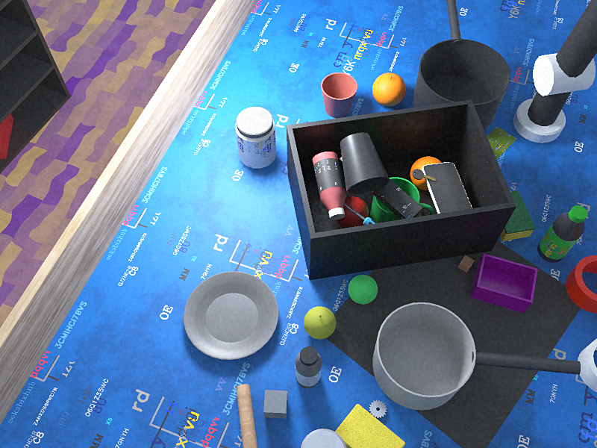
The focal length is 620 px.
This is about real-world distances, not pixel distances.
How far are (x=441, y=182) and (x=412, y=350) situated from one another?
1.132ft

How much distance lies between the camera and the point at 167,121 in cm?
135.9

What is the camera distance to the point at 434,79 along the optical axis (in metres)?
1.509

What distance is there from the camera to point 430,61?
4.755 ft

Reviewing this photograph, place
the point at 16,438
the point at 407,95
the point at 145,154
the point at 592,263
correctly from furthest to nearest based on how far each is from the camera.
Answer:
the point at 407,95 > the point at 145,154 > the point at 592,263 > the point at 16,438

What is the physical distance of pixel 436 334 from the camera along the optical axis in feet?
3.860

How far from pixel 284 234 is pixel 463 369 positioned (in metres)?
0.441

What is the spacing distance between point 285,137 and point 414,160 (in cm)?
29.7

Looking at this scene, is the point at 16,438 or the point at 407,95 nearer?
the point at 16,438

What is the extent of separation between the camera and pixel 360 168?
3.718 ft

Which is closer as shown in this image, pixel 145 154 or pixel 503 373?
pixel 503 373

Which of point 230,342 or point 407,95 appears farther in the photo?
point 407,95

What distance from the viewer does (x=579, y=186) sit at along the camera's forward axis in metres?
1.354

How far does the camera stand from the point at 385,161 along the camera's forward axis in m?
1.373

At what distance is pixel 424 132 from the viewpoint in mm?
1306

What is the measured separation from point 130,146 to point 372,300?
0.564 meters

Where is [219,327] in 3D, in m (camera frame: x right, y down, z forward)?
(-0.150, 0.197, 1.184)

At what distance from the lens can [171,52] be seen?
2.468 m

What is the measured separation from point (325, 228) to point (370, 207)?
109 millimetres

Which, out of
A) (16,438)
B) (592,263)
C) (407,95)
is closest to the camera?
(16,438)

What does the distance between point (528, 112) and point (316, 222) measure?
1.822ft

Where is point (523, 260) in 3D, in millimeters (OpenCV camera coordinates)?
(458, 74, 1261)

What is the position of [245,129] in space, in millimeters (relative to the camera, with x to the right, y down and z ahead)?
(-110, -195, 1281)
